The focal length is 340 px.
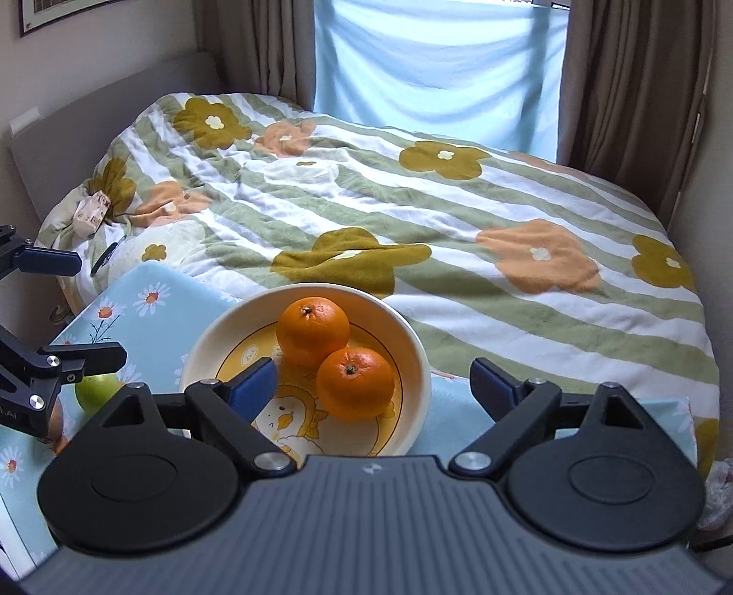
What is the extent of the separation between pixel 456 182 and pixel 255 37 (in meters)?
1.188

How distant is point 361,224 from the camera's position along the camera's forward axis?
0.780 meters

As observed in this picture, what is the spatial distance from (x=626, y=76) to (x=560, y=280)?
0.893 metres

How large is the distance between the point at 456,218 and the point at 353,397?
635mm

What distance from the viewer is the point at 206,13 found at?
1149 millimetres

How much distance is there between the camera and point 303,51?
1.286 m

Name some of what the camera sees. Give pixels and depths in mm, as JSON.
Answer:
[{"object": "green fruit", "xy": [96, 391], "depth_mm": 223}, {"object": "bowl", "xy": [414, 338], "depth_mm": 272}, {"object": "flowered striped quilt", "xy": [412, 206], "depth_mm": 824}]

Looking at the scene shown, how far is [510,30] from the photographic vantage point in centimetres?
99.2

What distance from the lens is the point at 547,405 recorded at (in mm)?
75

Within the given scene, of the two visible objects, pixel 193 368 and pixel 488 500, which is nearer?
pixel 488 500

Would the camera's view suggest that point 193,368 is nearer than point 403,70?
Yes

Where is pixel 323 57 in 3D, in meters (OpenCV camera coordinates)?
(-0.222, -1.065, 1.363)

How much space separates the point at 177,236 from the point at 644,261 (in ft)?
3.852

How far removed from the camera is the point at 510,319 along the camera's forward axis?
55.9 cm

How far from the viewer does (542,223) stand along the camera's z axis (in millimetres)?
755

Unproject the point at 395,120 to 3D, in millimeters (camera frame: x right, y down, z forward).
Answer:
(114, -733, 1433)

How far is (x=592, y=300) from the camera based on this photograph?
0.574m

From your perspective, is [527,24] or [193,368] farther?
[527,24]
